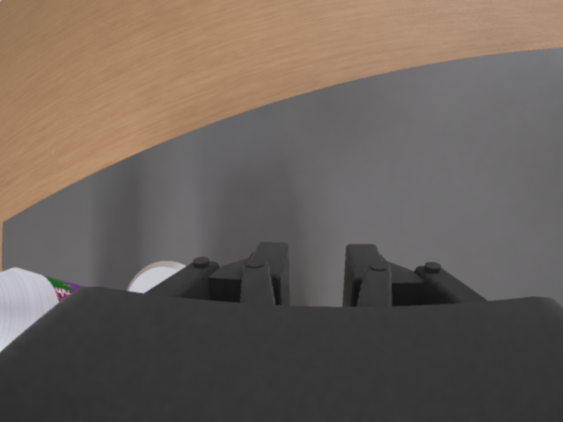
Q1. For my depth test, please say which of the spot at pixel <13, 328> and the spot at pixel <513, 17> is the farther object.
1. the spot at pixel <513, 17>
2. the spot at pixel <13, 328>
A1. 1

Q2. For my depth test, please say which of the spot at pixel <302, 117> and the spot at pixel <312, 289> is the farther object.
1. the spot at pixel <302, 117>
2. the spot at pixel <312, 289>
A2. 1

Q3. How far does the camera sit from the spot at pixel <509, 234>?
1. 20.4in
2. 10.5in
3. 2.8in
4. 5.4in
A3. 2

